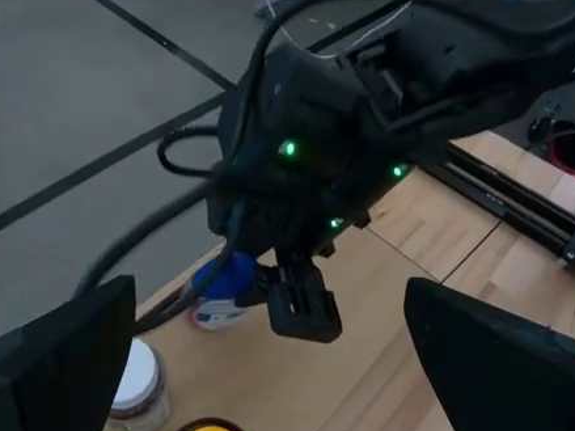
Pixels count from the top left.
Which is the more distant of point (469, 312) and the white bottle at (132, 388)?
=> The white bottle at (132, 388), I'd say.
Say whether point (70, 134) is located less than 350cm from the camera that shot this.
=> yes
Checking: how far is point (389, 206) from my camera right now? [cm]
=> The camera is 67cm from point (389, 206).
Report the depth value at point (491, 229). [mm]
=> 673mm or so.
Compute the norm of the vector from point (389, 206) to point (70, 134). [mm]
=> Roughly 1650mm.
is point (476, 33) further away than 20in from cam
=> no
